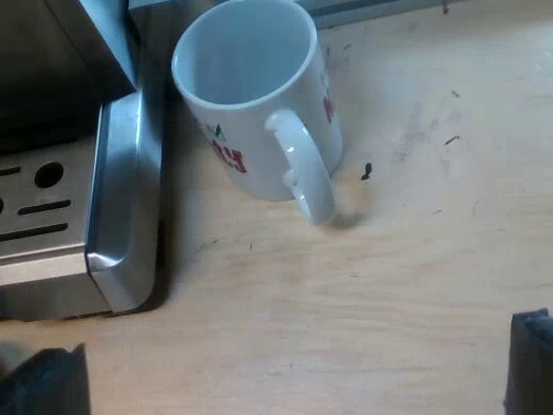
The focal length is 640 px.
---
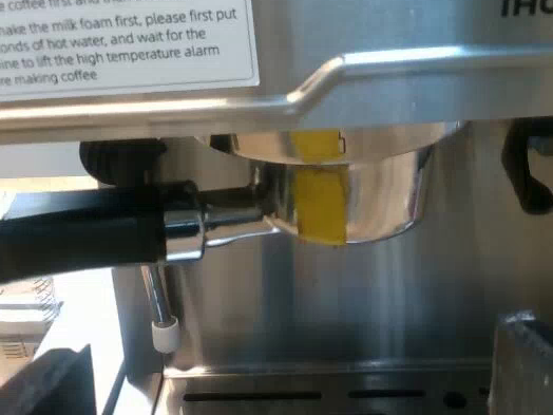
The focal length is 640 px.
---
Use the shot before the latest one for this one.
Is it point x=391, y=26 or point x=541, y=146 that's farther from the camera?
Point x=391, y=26.

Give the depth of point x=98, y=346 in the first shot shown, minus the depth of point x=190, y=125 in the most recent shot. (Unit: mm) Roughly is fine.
241 mm.

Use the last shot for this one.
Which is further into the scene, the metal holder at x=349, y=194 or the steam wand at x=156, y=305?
The steam wand.

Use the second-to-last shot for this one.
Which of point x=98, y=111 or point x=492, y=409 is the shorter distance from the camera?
Point x=492, y=409.

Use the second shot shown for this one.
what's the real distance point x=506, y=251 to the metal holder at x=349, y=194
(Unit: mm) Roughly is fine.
125 mm.

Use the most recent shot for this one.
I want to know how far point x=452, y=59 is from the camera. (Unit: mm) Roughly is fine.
138 mm.

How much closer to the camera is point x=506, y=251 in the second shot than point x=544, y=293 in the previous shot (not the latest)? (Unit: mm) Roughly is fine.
49 mm.

